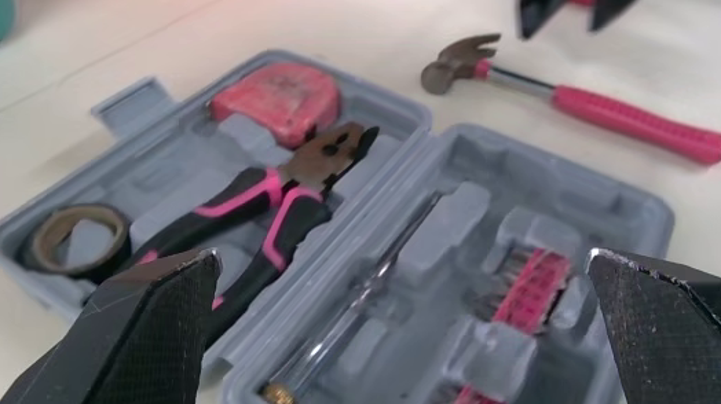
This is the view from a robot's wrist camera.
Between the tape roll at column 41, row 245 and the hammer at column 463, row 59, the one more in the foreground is the tape roll.
